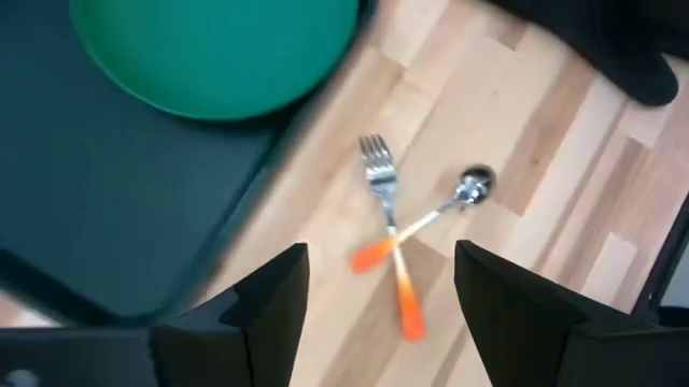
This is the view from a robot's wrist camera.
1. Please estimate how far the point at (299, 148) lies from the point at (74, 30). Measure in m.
0.258 metres.
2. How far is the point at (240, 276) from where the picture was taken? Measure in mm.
328 millimetres.
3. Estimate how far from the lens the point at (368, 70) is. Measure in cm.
35.4 centimetres.
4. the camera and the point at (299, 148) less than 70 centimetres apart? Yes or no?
Yes.
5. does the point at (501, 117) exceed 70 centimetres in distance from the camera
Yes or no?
No.
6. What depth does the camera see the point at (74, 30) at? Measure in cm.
34.7 centimetres.
